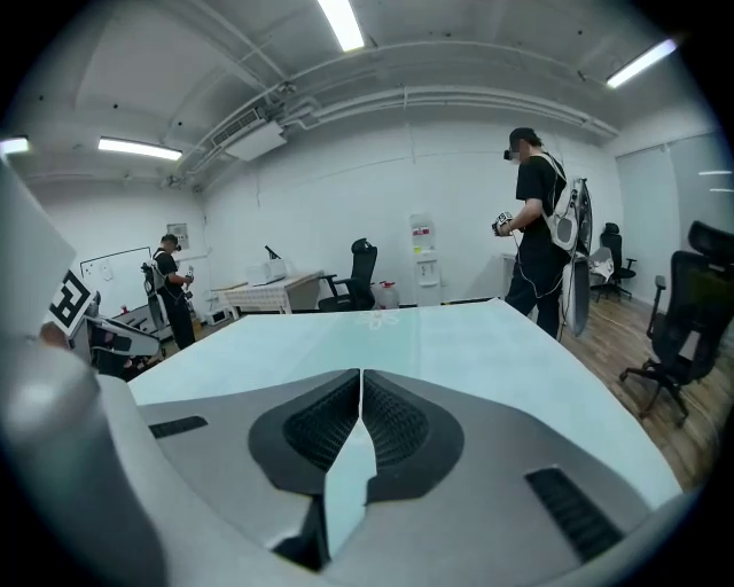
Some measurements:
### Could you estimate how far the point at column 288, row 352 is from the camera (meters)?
about 0.429 m

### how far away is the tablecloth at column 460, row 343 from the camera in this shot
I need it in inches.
about 14.1 in

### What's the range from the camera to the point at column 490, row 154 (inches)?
about 65.0 in

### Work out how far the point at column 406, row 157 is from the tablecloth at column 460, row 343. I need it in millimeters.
about 2448 mm

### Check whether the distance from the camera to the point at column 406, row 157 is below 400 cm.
yes

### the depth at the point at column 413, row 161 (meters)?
about 1.922 m

